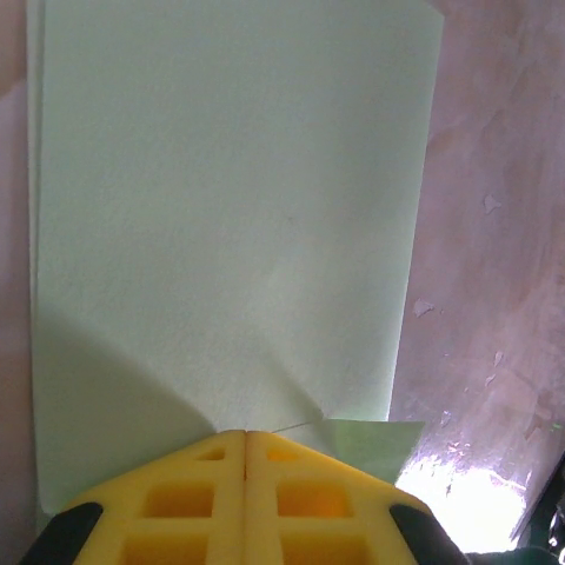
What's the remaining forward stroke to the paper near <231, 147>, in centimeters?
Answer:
1.3 cm.
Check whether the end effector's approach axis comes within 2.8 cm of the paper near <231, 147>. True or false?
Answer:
False.
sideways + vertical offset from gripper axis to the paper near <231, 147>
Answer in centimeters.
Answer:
0.3 cm left and 5.8 cm up.
